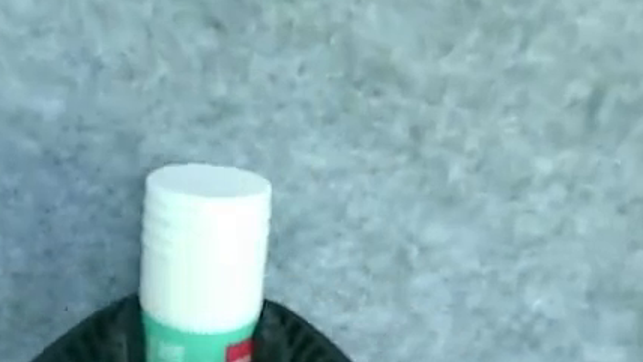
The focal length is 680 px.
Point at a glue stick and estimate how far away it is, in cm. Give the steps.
Pixel: (205, 283)
Edges: (145, 356), (250, 361)
Span in the image = sqrt((250 - 145)^2 + (361 - 356)^2) = 105 px
Physical span ≈ 1.7 cm
Depth = focal length * physical span / span in the image = 680 * 1.7 / 105 = 11.0 cm
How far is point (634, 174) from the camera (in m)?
0.113
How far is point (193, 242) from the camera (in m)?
0.102
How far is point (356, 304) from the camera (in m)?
0.122
